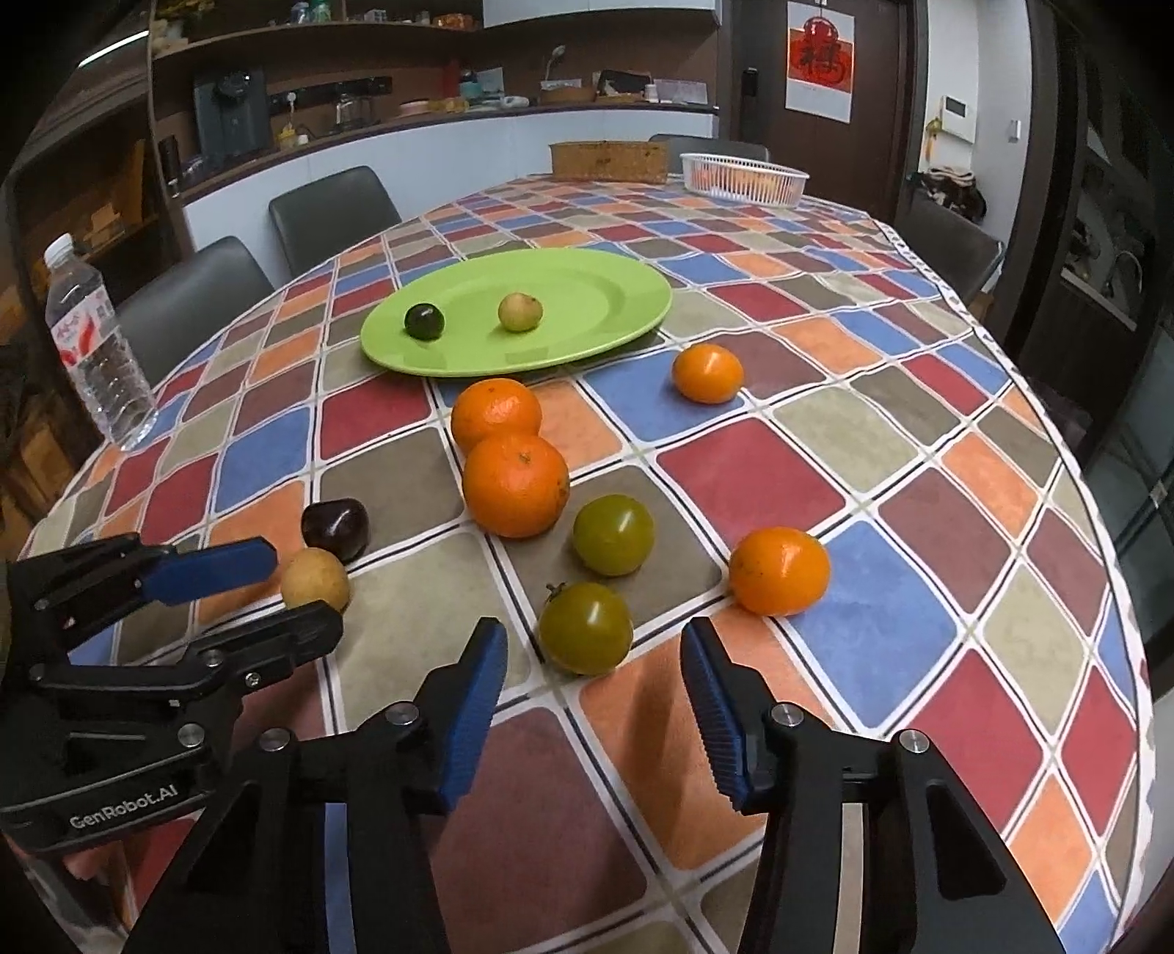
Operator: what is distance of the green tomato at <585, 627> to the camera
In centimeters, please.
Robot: ~12.5 centimeters
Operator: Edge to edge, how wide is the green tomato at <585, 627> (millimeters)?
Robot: ~29 millimeters
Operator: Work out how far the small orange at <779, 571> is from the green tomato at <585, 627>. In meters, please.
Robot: ~0.062 meters
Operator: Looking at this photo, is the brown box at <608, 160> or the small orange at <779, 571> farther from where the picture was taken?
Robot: the brown box
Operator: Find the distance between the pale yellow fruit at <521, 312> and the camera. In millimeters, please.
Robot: ~263 millimeters
